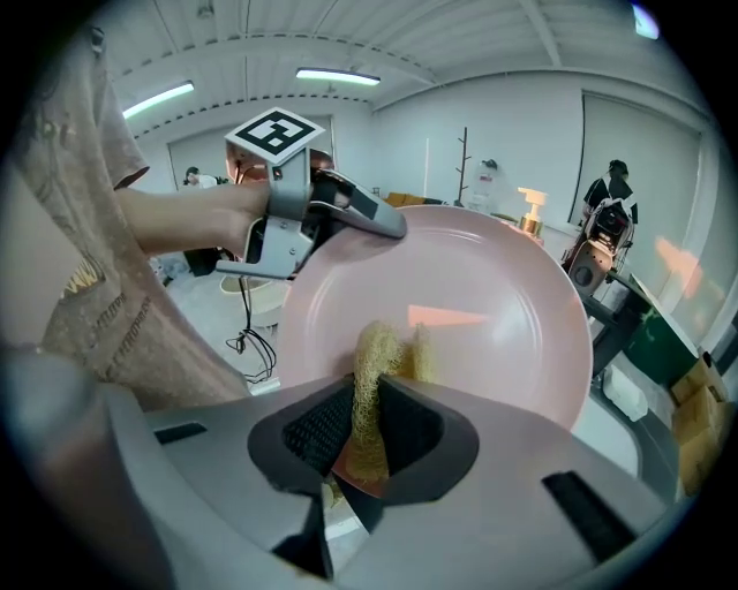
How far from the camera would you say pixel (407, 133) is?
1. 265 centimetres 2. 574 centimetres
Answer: 1. 265 centimetres
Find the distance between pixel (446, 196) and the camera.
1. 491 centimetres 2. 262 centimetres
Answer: 2. 262 centimetres
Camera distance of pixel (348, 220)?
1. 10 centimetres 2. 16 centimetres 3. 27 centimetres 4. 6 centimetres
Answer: 2. 16 centimetres
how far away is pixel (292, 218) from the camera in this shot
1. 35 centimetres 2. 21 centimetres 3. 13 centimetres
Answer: 3. 13 centimetres
